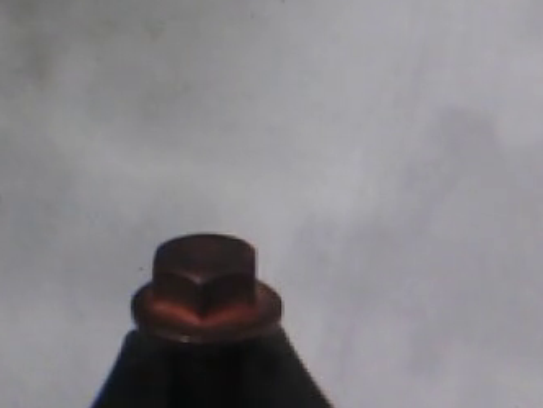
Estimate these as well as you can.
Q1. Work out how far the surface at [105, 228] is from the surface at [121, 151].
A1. Looks like 3 centimetres.

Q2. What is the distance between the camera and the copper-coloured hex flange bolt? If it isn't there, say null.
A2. 10 centimetres, roughly.

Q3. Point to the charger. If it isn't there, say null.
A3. null

